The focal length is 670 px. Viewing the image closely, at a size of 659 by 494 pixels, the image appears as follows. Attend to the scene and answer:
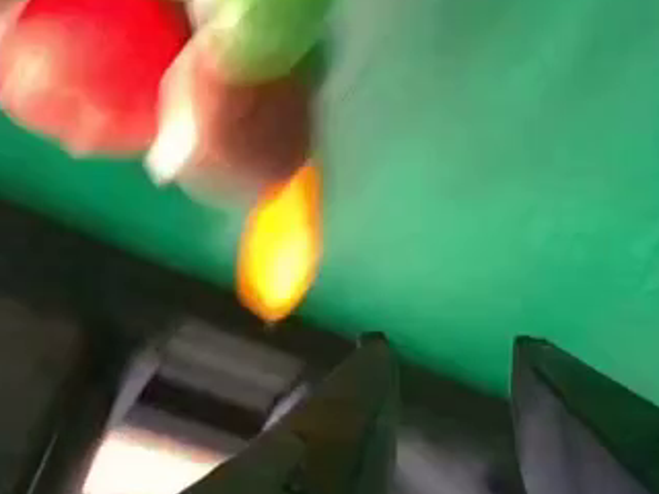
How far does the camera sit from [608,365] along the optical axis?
186 mm

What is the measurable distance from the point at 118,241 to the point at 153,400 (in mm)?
49

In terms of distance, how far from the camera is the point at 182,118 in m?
0.108

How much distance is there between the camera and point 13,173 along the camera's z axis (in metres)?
0.157

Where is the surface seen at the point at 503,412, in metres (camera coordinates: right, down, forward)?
(0.054, 0.051, 0.202)

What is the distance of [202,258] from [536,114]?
0.290 ft

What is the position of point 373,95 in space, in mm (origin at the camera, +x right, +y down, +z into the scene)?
(9, -29, 129)

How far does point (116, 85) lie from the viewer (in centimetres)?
10.7

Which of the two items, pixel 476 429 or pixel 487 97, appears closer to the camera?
pixel 487 97

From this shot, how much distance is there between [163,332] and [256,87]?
3.14 inches

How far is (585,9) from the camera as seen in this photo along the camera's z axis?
0.110 metres

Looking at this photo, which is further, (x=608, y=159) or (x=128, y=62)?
(x=608, y=159)

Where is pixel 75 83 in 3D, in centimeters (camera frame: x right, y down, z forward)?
(-3.9, -2.5, 10.7)

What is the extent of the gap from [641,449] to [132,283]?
0.129m

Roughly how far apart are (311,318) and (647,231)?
8.9cm

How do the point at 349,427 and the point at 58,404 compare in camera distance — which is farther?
the point at 58,404

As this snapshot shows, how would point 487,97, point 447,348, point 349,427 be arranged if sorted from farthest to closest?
point 447,348
point 487,97
point 349,427

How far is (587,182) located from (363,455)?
92 millimetres

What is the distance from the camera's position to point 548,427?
83 mm

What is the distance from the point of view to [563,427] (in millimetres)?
78

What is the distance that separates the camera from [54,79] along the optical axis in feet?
0.352

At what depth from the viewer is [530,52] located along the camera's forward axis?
0.117m

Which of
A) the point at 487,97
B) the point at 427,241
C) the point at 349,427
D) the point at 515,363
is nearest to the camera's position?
the point at 349,427
